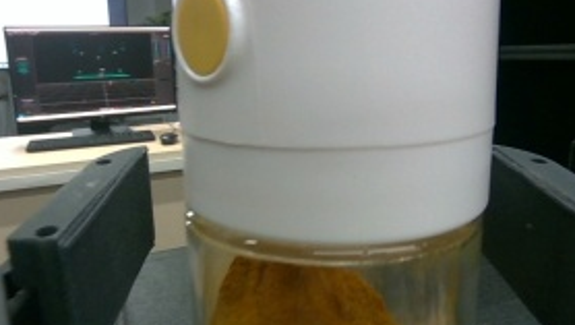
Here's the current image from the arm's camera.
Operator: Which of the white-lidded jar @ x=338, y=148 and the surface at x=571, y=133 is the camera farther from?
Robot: the surface at x=571, y=133
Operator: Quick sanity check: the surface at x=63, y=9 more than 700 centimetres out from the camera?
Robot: No
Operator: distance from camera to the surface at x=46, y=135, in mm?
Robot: 1561 millimetres.
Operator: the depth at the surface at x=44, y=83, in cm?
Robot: 147.9 centimetres, roughly.
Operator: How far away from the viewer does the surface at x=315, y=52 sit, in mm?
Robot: Close to 72 millimetres.
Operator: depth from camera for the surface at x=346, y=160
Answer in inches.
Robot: Depth: 3.0 inches.
